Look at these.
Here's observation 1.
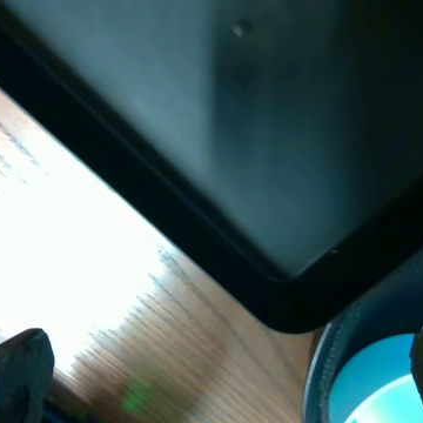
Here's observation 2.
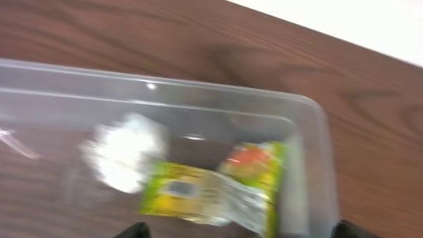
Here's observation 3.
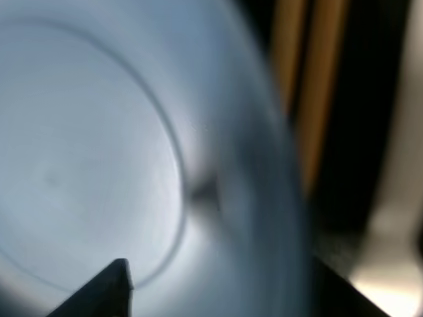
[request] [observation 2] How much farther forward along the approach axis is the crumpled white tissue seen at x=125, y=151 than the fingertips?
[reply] 5.9 inches
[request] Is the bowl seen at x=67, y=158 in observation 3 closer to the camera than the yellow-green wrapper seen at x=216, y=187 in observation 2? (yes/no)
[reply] yes
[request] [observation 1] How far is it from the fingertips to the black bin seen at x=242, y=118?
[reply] 5.3 inches
